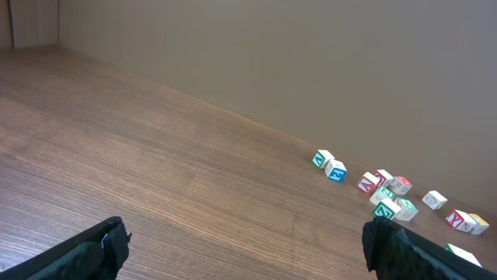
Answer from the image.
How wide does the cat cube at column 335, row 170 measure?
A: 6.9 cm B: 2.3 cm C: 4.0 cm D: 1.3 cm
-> C: 4.0 cm
